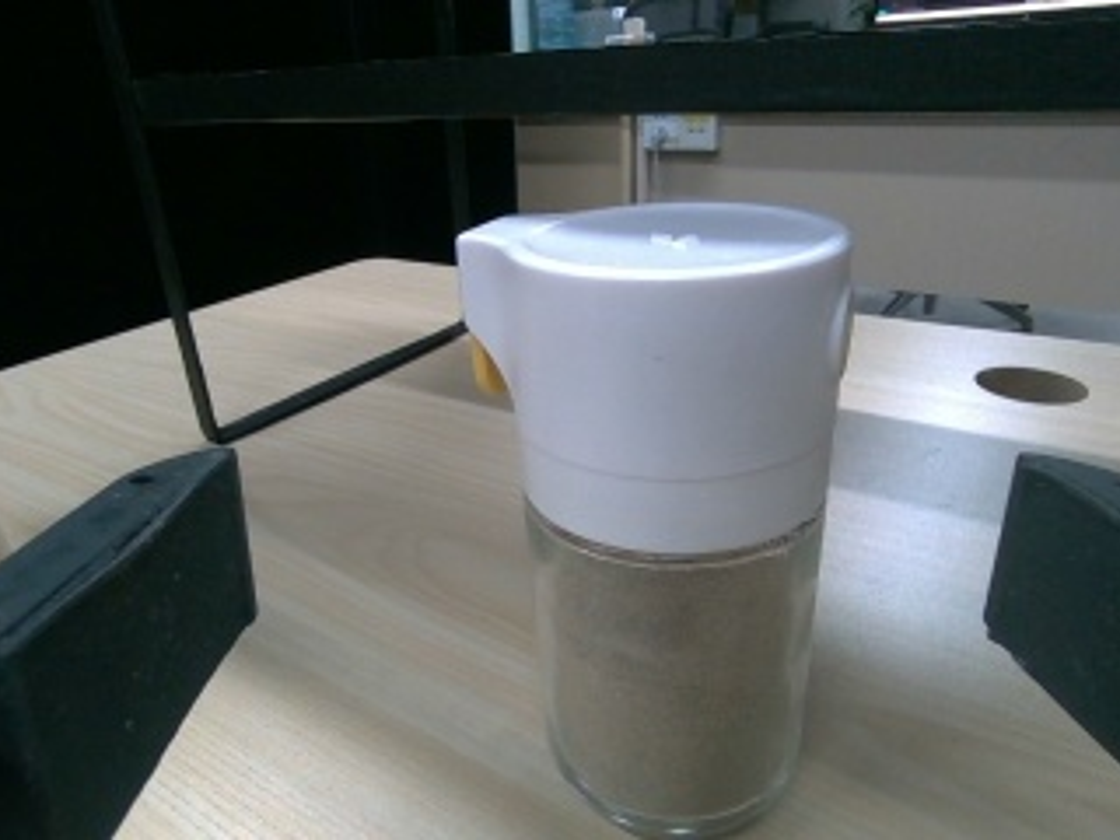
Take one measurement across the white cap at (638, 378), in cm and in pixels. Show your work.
Actual span ≈ 5.8 cm
Endpoints: (505, 378), (838, 378)
Span in the image = 838 − 505 = 333 px
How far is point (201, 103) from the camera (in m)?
0.275
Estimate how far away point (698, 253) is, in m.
0.120
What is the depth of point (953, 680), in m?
0.211
